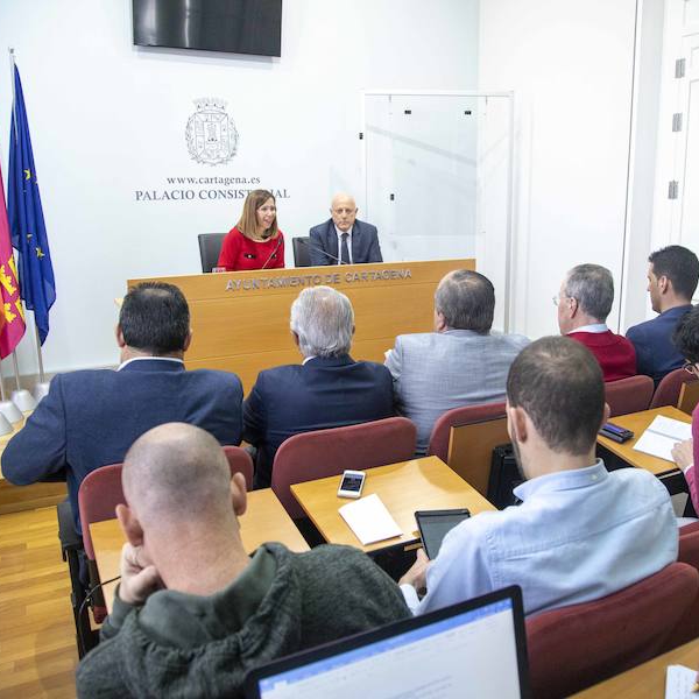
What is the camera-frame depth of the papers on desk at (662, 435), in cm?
251.8
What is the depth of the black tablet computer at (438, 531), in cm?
180.1
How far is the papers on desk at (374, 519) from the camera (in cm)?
190.6
